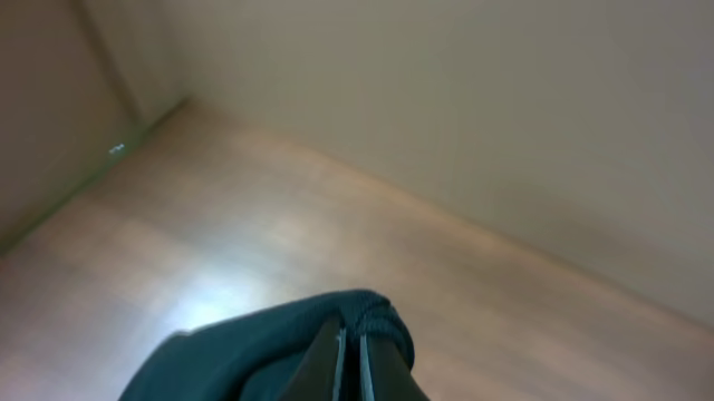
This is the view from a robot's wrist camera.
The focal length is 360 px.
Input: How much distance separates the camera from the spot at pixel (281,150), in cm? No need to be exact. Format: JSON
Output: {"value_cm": 70}
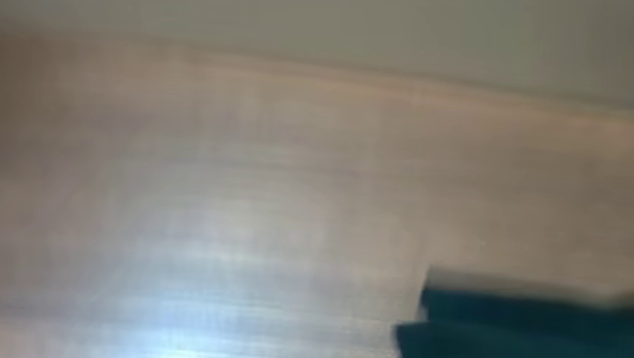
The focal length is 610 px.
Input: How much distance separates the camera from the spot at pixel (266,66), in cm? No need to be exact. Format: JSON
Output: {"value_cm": 59}
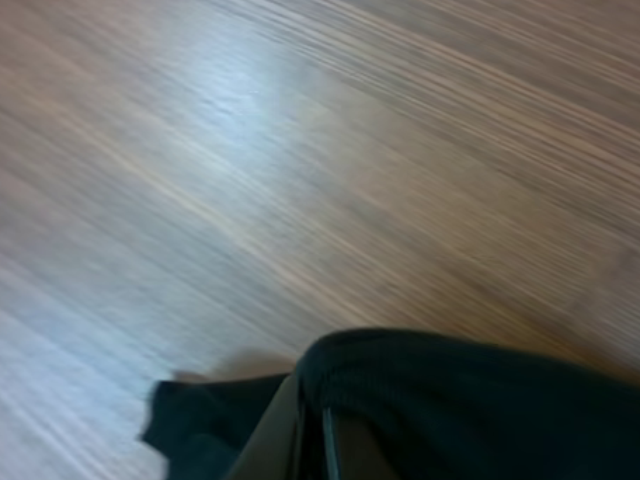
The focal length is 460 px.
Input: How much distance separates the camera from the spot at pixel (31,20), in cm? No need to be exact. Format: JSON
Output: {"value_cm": 25}
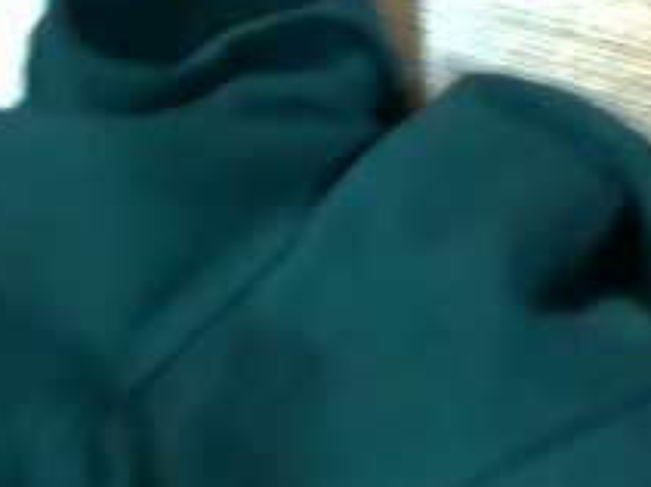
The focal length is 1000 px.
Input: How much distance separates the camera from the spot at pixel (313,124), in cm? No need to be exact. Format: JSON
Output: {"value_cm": 22}
